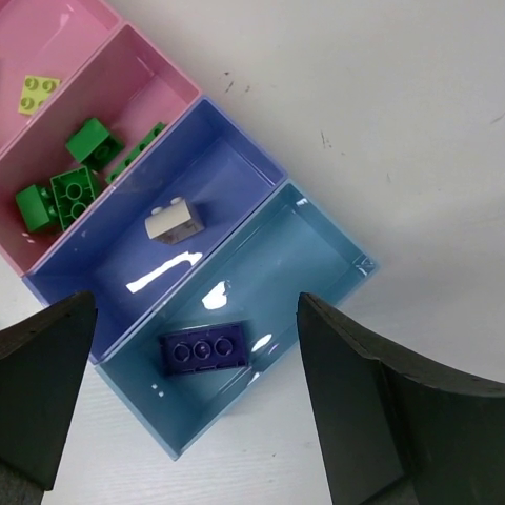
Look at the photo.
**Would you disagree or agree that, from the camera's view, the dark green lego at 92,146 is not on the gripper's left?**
disagree

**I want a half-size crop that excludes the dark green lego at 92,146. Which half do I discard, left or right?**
left

